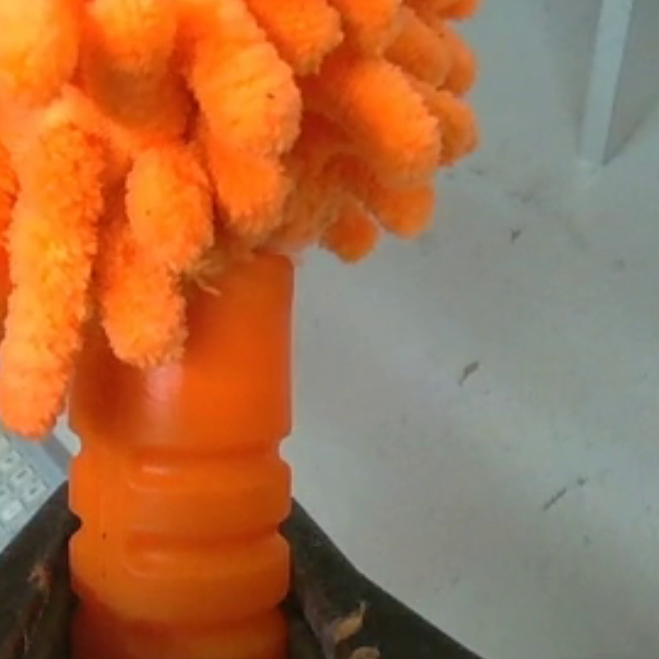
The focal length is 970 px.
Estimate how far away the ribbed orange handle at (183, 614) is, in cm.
10.5
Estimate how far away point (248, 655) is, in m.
0.102
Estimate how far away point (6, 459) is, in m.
0.366
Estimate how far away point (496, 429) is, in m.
0.342
